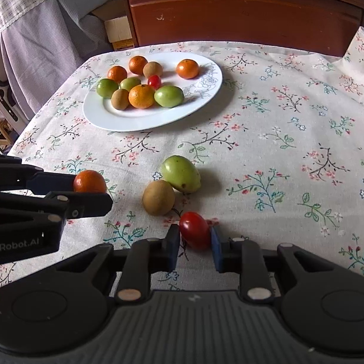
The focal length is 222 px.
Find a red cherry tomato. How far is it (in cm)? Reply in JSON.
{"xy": [194, 229], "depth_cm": 14.4}
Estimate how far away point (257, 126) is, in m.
0.243
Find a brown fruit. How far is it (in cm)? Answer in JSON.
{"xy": [157, 197], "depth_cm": 17.5}
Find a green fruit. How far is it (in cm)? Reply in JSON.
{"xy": [181, 174], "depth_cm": 18.6}
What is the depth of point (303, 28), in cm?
29.0
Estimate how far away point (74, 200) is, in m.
0.131
